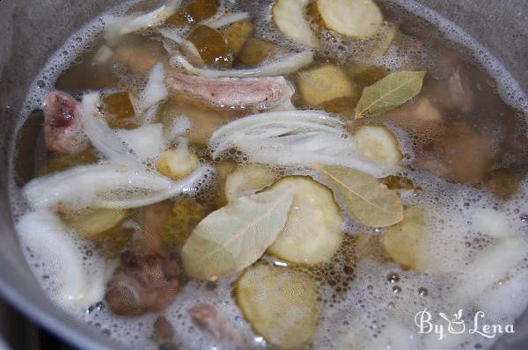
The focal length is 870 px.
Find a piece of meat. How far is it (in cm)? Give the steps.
Pixel: (233, 91)
Edges: (168, 83), (291, 95)
Span in the image = √((291 - 168)² + (95 - 83)²) = 124 px
Actual span ≈ 6.2 cm
Distance = focal length · actual span / span in the image = 870 · 6.2 / 124 = 43.5 cm
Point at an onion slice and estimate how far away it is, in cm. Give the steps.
Pixel: (108, 187)
Edges: (22, 191), (209, 177)
Span in the image = √((209 - 22)² + (191 - 177)²) = 188 px
Actual span ≈ 8.7 cm
Distance = focal length · actual span / span in the image = 870 · 8.7 / 188 = 40.3 cm
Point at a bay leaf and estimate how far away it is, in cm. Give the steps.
Pixel: (236, 234)
Edges: (186, 271), (293, 193)
Span in the image = √((293 - 186)² + (271 - 193)²) = 132 px
Actual span ≈ 5.9 cm
Distance = focal length · actual span / span in the image = 870 · 5.9 / 132 = 38.9 cm
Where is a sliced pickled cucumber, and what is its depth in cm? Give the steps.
Pixel: (309, 224)
Edges: (306, 263), (311, 178)
Span in the image = √((311 - 306)² + (263 - 178)²) = 85 px
Actual span ≈ 3.9 cm
Distance = focal length · actual span / span in the image = 870 · 3.9 / 85 = 39.9 cm
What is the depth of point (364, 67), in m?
0.464
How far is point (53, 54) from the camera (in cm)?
46.0
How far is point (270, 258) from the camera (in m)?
0.386
